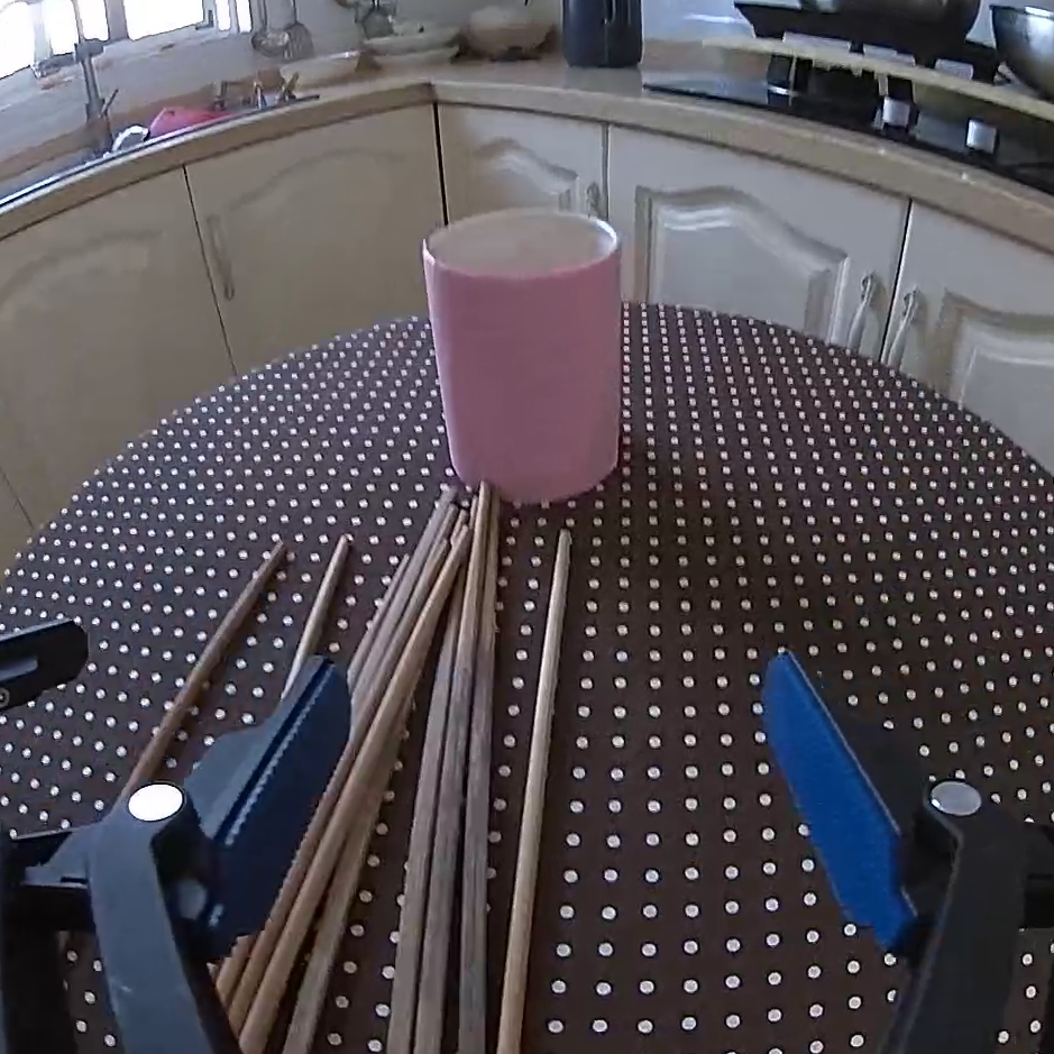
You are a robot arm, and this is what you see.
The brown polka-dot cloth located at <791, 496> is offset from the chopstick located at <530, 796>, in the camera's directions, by 11.7 centimetres right, 8.9 centimetres up and 11.3 centimetres forward.
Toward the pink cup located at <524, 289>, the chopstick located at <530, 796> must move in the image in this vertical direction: up.
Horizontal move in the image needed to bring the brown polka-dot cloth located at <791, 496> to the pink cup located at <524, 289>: left.
